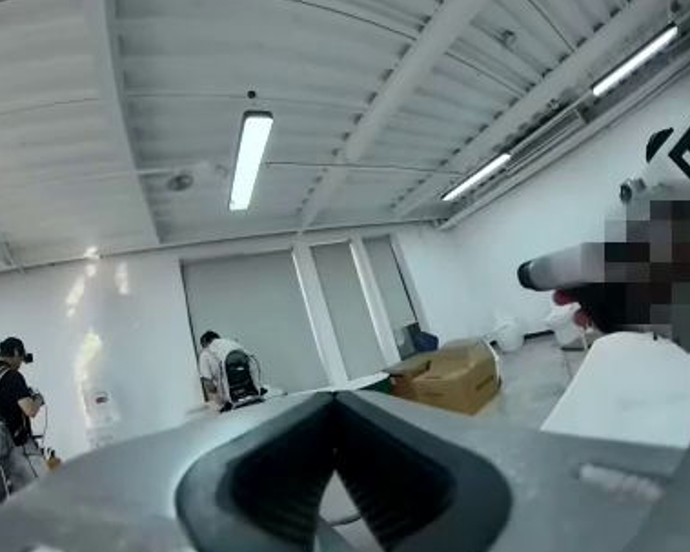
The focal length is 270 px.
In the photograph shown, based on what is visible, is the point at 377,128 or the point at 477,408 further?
the point at 477,408

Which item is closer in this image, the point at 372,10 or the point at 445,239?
the point at 372,10

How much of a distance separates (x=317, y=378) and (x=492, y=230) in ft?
11.78

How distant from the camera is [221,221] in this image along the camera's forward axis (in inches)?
120.48

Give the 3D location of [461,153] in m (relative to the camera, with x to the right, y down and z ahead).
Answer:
(1.472, -1.485, 3.101)

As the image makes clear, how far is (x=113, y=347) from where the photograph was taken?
2.36 metres

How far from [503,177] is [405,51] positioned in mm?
3097

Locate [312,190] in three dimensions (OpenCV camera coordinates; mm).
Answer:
(-372, -988, 3044)

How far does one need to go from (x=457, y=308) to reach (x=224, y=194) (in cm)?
406.8

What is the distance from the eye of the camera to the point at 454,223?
15.288ft

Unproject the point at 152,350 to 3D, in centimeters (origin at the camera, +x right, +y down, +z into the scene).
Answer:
(-208.0, 86.4, 256.8)

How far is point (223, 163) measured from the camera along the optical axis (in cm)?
209.4

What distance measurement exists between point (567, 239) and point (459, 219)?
69.19 inches

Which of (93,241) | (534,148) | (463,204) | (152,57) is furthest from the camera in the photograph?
(463,204)

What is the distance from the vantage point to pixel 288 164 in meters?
2.22

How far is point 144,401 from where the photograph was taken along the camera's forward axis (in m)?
2.38

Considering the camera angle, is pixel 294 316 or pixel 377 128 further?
pixel 294 316

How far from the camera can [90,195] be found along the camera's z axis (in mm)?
1766

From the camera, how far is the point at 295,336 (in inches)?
137.09

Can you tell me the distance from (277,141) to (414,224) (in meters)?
3.22

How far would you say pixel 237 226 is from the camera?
3199mm

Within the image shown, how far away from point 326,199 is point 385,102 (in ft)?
4.37

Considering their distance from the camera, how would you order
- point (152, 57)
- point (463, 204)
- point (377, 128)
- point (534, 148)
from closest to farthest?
point (152, 57) → point (377, 128) → point (534, 148) → point (463, 204)
